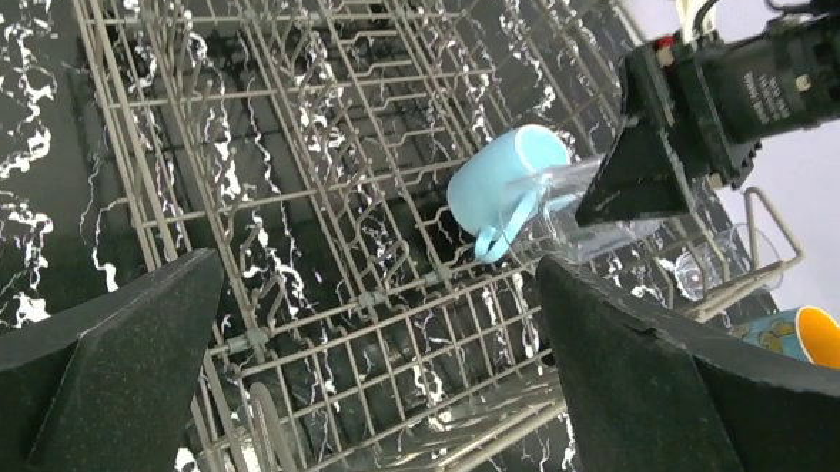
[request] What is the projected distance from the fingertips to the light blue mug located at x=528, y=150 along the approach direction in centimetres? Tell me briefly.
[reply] 25.8 centimetres or so.
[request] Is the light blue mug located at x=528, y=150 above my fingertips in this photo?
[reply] Yes.
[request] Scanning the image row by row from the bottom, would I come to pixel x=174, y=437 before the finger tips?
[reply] Yes.
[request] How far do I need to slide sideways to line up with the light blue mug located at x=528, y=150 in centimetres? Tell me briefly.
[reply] 12.3 centimetres to the right.
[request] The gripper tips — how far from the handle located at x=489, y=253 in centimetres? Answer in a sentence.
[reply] It's 36.9 centimetres.
